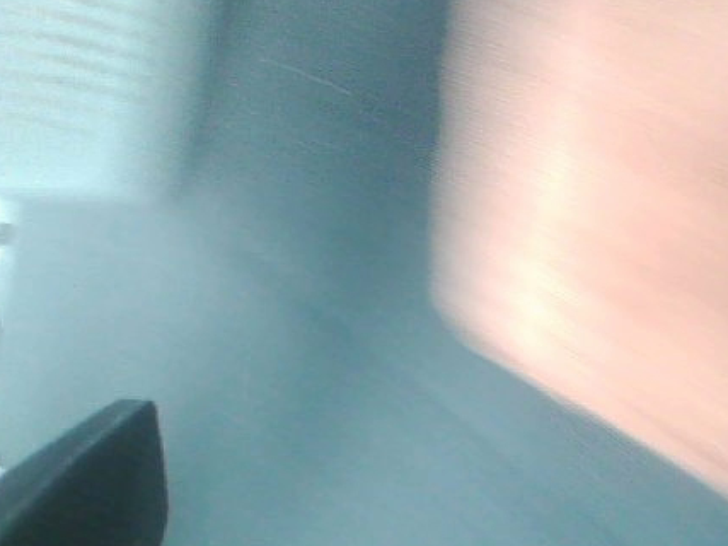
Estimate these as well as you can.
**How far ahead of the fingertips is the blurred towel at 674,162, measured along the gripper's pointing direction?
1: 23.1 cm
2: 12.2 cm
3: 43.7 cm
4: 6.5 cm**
2

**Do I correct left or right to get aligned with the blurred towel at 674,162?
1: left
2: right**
2

